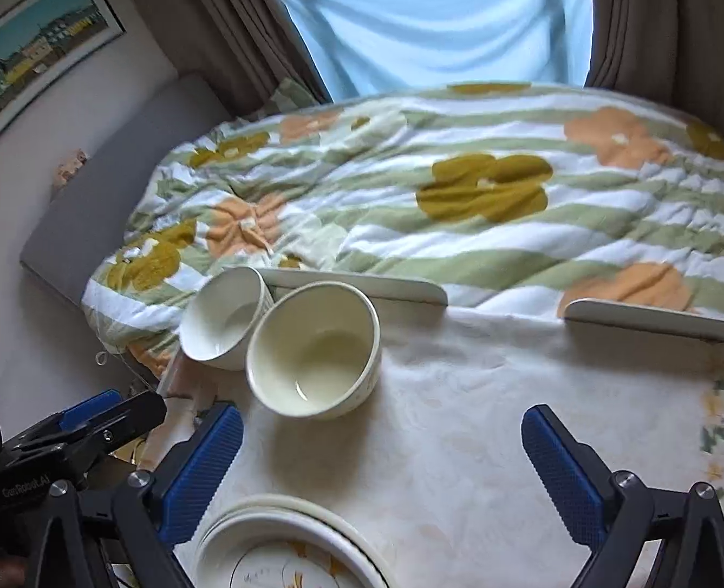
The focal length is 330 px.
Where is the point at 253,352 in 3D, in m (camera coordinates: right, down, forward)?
(-0.091, 0.048, 0.265)

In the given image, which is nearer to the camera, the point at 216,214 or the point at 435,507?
the point at 435,507

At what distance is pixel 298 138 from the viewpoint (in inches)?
38.60

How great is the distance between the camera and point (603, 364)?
0.209 meters

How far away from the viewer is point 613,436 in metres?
0.178

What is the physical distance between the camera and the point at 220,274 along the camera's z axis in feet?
1.126

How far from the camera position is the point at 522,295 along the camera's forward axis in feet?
1.497

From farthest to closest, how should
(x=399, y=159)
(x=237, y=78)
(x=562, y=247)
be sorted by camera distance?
1. (x=237, y=78)
2. (x=399, y=159)
3. (x=562, y=247)

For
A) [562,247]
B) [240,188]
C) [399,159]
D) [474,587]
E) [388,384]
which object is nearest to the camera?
[474,587]

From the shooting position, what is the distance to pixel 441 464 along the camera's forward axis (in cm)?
21.7

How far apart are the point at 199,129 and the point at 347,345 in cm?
134.1

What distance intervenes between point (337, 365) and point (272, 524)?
0.488 ft

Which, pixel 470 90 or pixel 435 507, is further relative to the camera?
pixel 470 90

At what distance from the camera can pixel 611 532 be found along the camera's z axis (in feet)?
0.135

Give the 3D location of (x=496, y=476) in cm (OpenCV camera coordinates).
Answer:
(9.5, 12.9, 19.7)

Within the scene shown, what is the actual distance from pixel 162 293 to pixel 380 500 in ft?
2.358

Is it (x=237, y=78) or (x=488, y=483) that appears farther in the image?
(x=237, y=78)

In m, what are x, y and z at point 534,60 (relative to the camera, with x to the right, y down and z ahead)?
(0.625, -0.897, 0.898)

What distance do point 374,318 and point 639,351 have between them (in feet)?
0.728

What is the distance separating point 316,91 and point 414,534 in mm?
1572

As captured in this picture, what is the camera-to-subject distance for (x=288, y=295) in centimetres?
28.2

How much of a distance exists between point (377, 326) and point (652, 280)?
1.617ft

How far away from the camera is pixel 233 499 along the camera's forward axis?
24.9 centimetres
